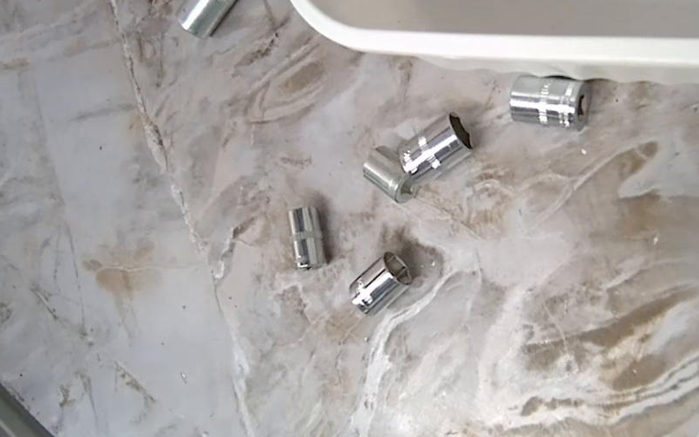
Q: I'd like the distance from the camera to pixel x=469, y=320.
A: 22.6 centimetres
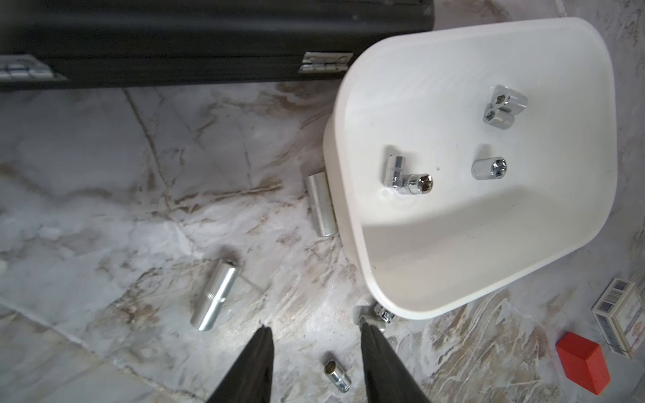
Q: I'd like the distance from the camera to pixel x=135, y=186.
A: 15.7 centimetres
